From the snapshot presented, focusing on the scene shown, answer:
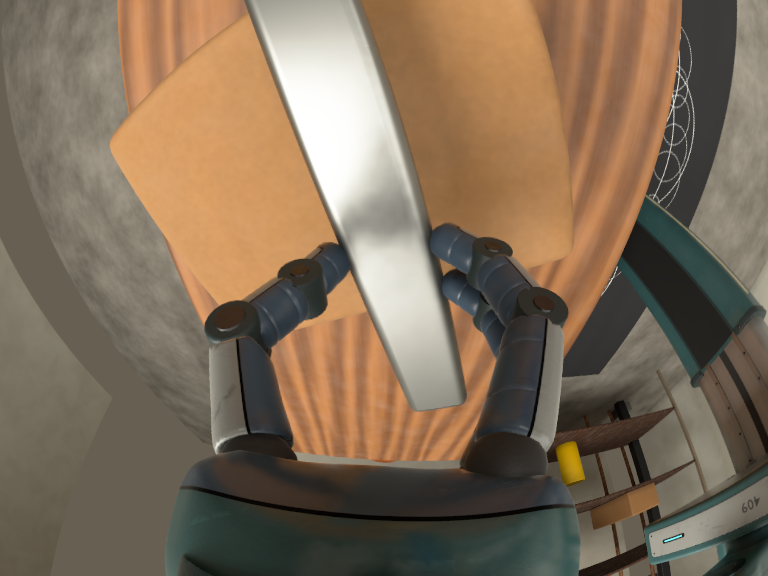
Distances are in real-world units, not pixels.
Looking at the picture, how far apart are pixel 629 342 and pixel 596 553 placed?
2029 mm

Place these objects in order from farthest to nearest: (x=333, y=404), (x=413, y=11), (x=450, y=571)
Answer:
(x=333, y=404) → (x=413, y=11) → (x=450, y=571)

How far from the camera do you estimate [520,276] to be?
8.1 centimetres

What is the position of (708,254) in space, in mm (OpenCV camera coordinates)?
(684, -71, 383)

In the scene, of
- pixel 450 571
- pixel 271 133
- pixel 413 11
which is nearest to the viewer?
pixel 450 571

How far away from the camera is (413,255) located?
0.109 metres

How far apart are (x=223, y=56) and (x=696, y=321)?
0.809 m

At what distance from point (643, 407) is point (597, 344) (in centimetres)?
197.6

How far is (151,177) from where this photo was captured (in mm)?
143

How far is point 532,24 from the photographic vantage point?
0.297ft

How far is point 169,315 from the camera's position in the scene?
1.671 meters

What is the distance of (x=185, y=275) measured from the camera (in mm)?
427

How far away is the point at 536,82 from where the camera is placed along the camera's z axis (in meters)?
0.108

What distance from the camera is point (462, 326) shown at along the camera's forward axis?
0.471 metres

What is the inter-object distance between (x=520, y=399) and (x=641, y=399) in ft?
12.024

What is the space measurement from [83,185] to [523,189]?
2045 mm

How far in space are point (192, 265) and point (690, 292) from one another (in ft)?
2.710

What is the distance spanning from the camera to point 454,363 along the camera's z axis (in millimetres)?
143

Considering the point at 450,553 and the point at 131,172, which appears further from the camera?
the point at 131,172

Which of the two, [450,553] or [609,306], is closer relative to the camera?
[450,553]

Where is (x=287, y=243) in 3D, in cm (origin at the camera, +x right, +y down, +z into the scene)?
(-5.7, -2.6, 17.3)

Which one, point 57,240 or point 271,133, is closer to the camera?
point 271,133

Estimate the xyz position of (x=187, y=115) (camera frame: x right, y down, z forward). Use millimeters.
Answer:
(-104, -91, 121)
